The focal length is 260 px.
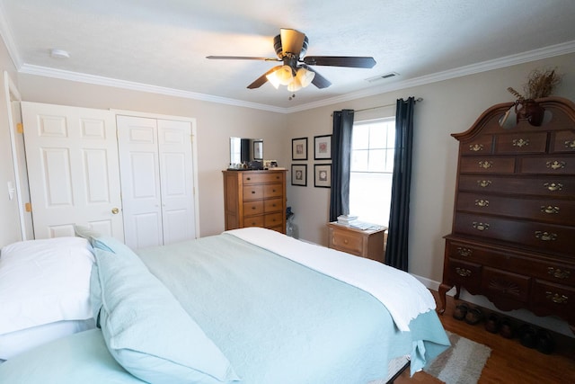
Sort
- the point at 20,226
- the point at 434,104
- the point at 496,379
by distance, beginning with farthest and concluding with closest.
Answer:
the point at 434,104 > the point at 20,226 > the point at 496,379

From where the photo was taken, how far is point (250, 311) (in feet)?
3.99

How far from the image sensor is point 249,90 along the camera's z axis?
3.45m

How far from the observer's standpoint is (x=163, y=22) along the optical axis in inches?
71.5

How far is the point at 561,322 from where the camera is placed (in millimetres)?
2223

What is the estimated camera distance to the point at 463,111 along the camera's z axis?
271 cm

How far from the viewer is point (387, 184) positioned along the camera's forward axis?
3424mm

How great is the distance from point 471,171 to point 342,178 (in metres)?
1.65

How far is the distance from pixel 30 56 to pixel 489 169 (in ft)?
14.0

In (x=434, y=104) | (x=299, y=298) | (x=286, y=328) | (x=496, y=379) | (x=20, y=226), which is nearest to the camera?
(x=286, y=328)

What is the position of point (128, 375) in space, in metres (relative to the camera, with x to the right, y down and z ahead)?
(-0.48, 0.56, 0.78)

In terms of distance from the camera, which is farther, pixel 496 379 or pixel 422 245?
pixel 422 245

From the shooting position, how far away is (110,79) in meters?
2.96

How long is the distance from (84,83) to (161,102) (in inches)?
31.3

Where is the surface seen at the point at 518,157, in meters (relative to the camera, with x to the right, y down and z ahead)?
(1.91, -0.28, 2.10)

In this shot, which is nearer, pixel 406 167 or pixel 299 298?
pixel 299 298

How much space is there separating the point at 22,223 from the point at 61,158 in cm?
80

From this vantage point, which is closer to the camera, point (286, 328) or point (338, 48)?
point (286, 328)

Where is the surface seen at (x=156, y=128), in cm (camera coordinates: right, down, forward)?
(-169, -82, 329)

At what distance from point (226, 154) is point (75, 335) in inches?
128

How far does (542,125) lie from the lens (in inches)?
78.7

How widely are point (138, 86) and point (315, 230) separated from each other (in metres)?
3.26

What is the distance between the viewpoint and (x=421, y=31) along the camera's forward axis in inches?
75.0
